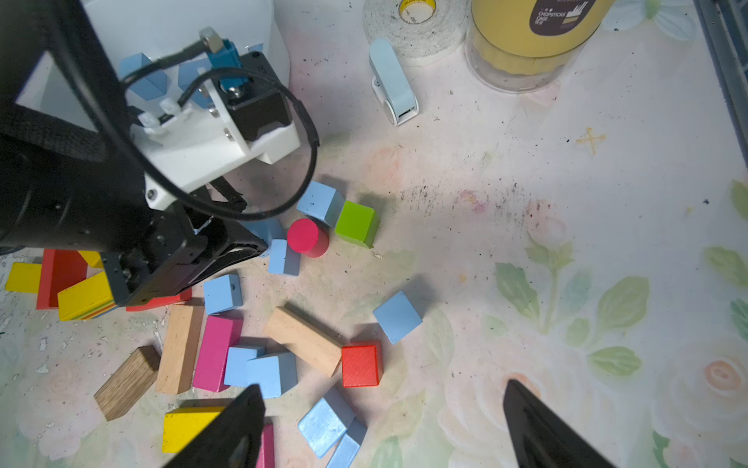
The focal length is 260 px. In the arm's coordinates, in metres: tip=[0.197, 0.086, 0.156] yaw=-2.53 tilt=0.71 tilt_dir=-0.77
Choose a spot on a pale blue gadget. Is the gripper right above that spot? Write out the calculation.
Pale blue gadget: at (394, 81)
Spot straight below the gripper: (405, 342)
Gap right in the picture ≈ -0.003 m
Gap up in the picture ≈ 0.224 m
Picture right, in the arm's axes = (cos(yaw), sin(yaw)) = (cos(-2.53), sin(-2.53)) = (-0.819, -0.574)
Picture up, in the arm's axes = (-sin(yaw), cos(yaw)) = (0.574, -0.819)
Move = gap right × picture right + gap up × picture up = -0.003 × (-0.819, -0.574) + 0.224 × (0.574, -0.819) = (0.131, -0.182) m
Target = tip + move = (0.197, 0.086) + (0.131, -0.182) = (0.328, -0.096) m
Distance to move = √(0.131² + (-0.182)²) = 0.224 m
Lined up (within 0.02 m)? 0.224 ≥ 0.02, so no
